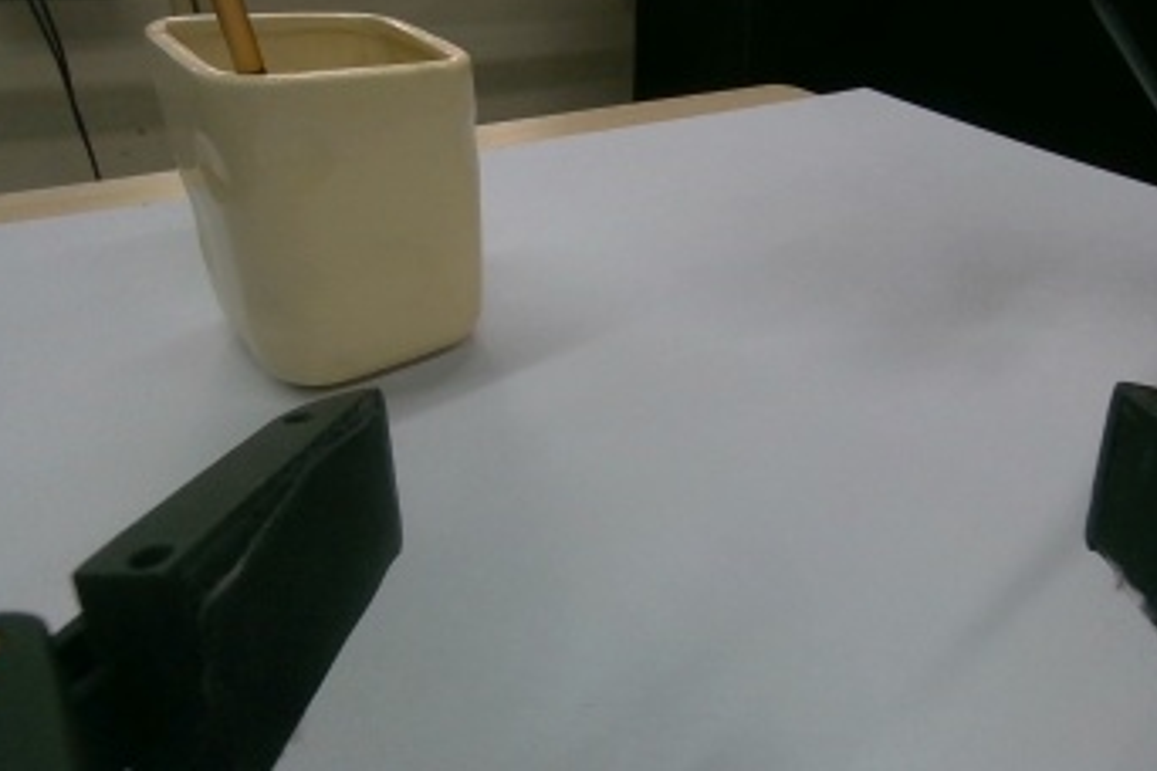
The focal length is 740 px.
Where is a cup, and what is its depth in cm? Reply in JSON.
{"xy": [323, 147], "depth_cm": 21.3}
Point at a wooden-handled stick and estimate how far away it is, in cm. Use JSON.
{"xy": [248, 55], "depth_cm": 19.6}
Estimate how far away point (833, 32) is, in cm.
134.0
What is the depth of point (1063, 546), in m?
0.239
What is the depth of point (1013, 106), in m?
1.103
